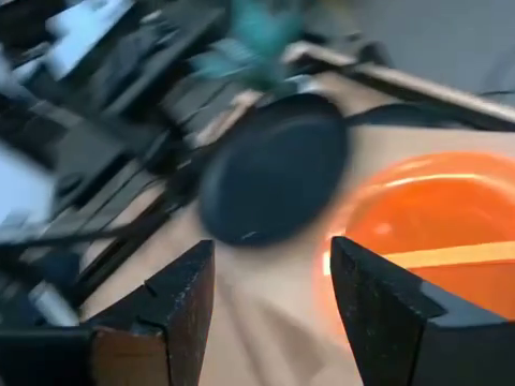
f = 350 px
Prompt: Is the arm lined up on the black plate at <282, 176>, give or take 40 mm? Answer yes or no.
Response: No.

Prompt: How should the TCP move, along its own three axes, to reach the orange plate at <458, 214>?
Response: Shift 140 mm right, 43 mm down and 124 mm forward.

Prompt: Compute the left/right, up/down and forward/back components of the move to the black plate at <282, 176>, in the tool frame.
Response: Using the gripper's own axes, the move from the fingertips to the black plate at <282, 176> is 30 mm right, 51 mm down and 237 mm forward.

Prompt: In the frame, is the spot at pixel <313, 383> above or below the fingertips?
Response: In the frame, the spot at pixel <313, 383> is below the fingertips.

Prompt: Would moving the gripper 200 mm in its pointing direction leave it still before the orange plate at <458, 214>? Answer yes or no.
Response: No.

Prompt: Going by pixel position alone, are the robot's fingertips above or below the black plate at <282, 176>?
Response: In the photo, the robot's fingertips are below the black plate at <282, 176>.

